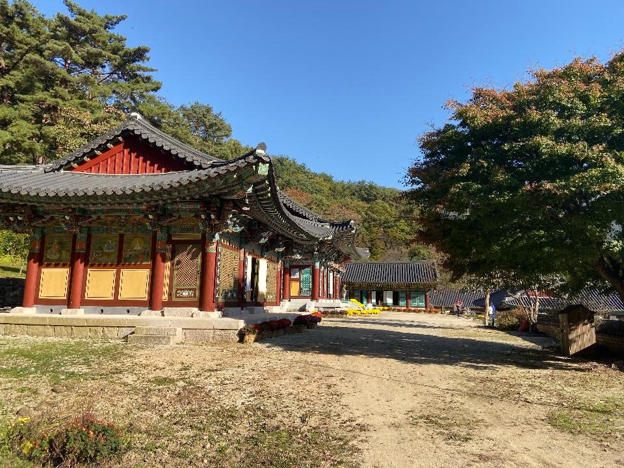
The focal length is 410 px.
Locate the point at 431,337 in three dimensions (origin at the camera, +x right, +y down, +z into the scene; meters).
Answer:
(5.64, 4.87, 19.16)

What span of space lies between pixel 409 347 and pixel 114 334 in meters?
10.0

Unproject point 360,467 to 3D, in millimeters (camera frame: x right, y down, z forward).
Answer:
(534, 2567, 4465)

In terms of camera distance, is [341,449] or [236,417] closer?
[341,449]

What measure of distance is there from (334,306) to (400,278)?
20.5 m

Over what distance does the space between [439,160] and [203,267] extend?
8.72 meters

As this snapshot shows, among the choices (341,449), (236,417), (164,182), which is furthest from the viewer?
(164,182)

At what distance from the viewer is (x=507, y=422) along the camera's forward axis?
605cm

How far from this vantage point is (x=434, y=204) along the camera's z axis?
1184 centimetres

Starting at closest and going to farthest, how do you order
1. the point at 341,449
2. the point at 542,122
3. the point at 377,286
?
the point at 341,449
the point at 542,122
the point at 377,286

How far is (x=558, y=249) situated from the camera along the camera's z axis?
995 centimetres

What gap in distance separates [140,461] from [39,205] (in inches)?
524

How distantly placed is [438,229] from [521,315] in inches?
705

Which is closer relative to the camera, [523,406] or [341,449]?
[341,449]

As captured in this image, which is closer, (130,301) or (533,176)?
(533,176)

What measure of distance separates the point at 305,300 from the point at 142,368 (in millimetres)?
24671

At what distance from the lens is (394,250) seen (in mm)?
79250

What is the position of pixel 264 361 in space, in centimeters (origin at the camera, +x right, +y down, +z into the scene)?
(-120, 323, 1029)

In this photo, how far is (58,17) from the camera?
4144 centimetres

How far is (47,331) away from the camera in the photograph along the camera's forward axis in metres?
13.6

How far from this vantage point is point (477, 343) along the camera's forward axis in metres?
16.9

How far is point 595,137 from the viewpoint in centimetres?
1020

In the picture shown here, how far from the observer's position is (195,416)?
6.09 meters
